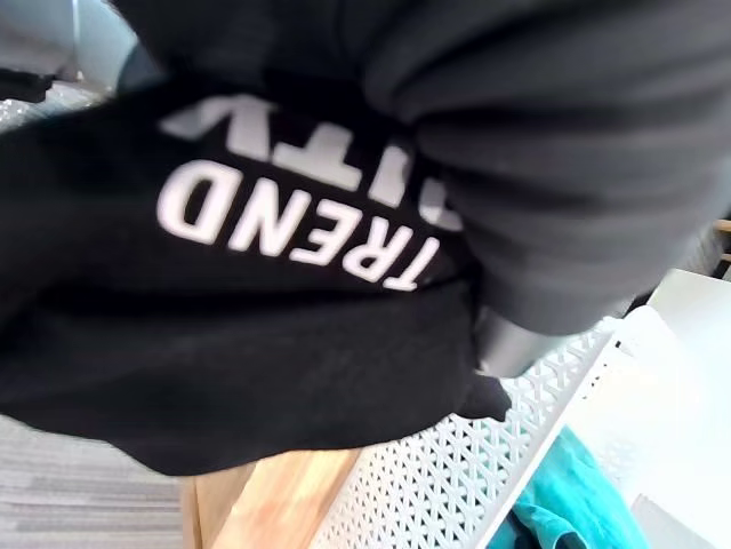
[request] Compared with the spot at pixel <514, 370>, is the spot at pixel <168, 293> farther from the camera?
[reply] no
[request] What is the distance between the camera and the spot at pixel <192, 347>? A rough figure will do. Answer in a sentence.
[reply] The camera's distance to the spot at pixel <192, 347> comes out to 69 mm.
[request] Could you work out the distance between the spot at pixel <446, 190> and the spot at pixel <192, 347>? A rough figure will do. Answer in a sentence.
[reply] As the crow flies, the spot at pixel <446, 190> to the spot at pixel <192, 347> is 59 mm.
[request] Find the distance between the spot at pixel <282, 437> and the spot at pixel <176, 458>. A rough figure will do. Answer in a sentence.
[reply] Measured point to point, the spot at pixel <282, 437> and the spot at pixel <176, 458> are 27 mm apart.
[request] Is the spot at pixel <361, 360> less than 50 mm out from the lens?
[reply] no
